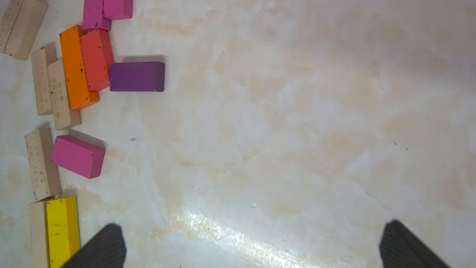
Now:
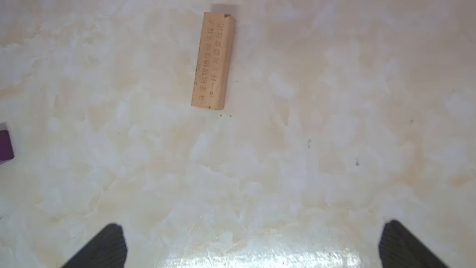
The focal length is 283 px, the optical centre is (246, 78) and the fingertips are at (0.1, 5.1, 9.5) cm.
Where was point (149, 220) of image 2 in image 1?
[280, 208]
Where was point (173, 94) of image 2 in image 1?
[348, 100]
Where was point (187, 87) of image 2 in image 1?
[366, 100]
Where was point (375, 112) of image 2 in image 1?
out of view
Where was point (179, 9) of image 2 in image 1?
[384, 17]
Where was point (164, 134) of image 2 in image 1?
[324, 135]
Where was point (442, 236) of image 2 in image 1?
out of view
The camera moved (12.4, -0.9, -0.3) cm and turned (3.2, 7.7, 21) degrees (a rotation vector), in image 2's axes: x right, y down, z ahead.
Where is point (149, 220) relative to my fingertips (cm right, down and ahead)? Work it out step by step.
Match in image 1: (280, 208)
Lens distortion: small
Corrected for the turn = (280, 208) rotated by (-3.2, -7.7, -21) degrees = (290, 210)
Disparity in x = 290 − 149 = 141 px
Pixels from centre = 290 − 246 = 44 px
Depth = (focal length × move right − pixels from centre × move ahead) ÷ disparity = (283 × 12.4 − 44 × (-0.3)) ÷ 141 = (3509.2 − (-13.2)) ÷ 141 = 3522.4 ÷ 141 = 25.0 cm
Right of the camera ≈ -8.6 cm
Down from the camera ≈ 11.7 cm
From the fingertips = (right, down, depth) − fingertips = (-8.6, 11.7, 25.0) − (0.1, 5.1, 9.5) = (-8.7, 6.6, 15.5) cm
Between the fingers? no
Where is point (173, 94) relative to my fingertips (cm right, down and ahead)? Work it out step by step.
Match in image 1: (348, 100)
Lens distortion: small
Corrected for the turn = (348, 100) rotated by (-3.2, -7.7, -21) degrees = (312, 84)
Disparity in x = 312 − 173 = 139 px
Pixels from centre = 312 − 246 = 66 px
Depth = (focal length × move right − pixels from centre × move ahead) ÷ disparity = (283 × 12.4 − 66 × (-0.3)) ÷ 139 = (3509.2 − (-19.8)) ÷ 139 = 3529 ÷ 139 = 25.4 cm
Right of the camera = (x − centre x) × depth ÷ focal length = (173 − 246) × 25.4 ÷ 283 = -6.6 cm
Down from the camera = (y − centre y) × depth ÷ focal length = (94 − 78) × 25.4 ÷ 283 = 1.4 cm
From the fingertips = (right, down, depth) − fingertips = (-6.6, 1.4, 25.4) − (0.1, 5.1, 9.5) = (-6.7, -3.7, 15.9) cm
Between the fingers? no
